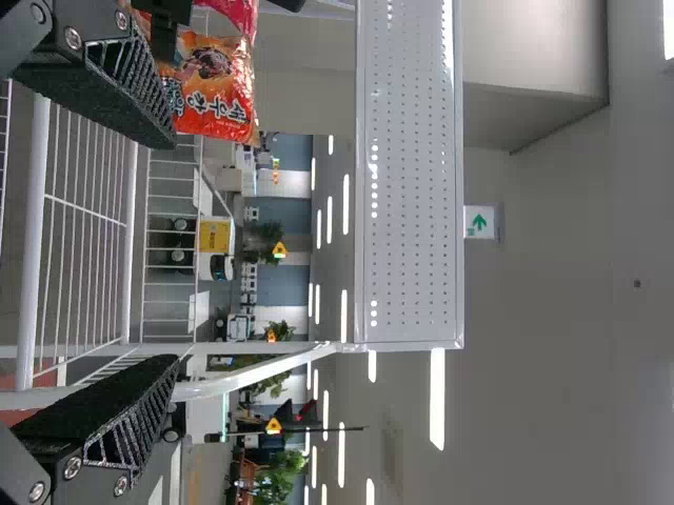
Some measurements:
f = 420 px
* **the point at column 397, row 195 depth value:** 69.4 centimetres.
* **the point at column 217, row 419 depth value:** 451.9 centimetres.
* **the point at column 381, row 279 depth value:** 68.0 centimetres.
* **the perforated panel seen at column 410, row 188 depth value:** 69.9 centimetres.
* **the point at column 651, row 357 depth value:** 162.4 centimetres.
* **the point at column 635, row 116 depth value:** 174.8 centimetres.
* **the point at column 573, row 233 depth estimate:** 209.6 centimetres.
* **distance camera to the point at column 23, row 389:** 35.1 centimetres.
